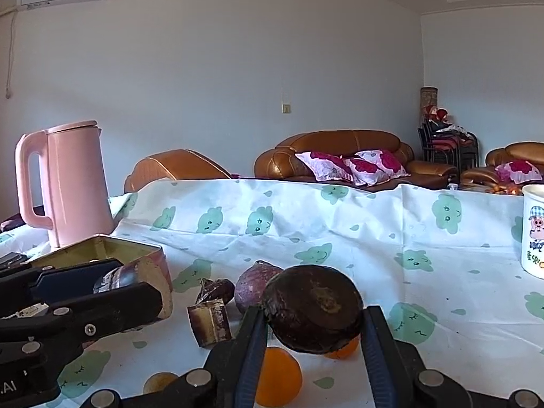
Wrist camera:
A rangefinder aimed at the dark fruit near <311, 305> accidentally measured the round orange fruit near <279, 384> instead. Is the resulting reading for the dark fruit near <311, 305> too low or too high?
Answer:
too high
Would the purple fruit near <252, 281> take up less of the picture if it were relocated to the dark fruit near <311, 305>'s position?
Answer:
no
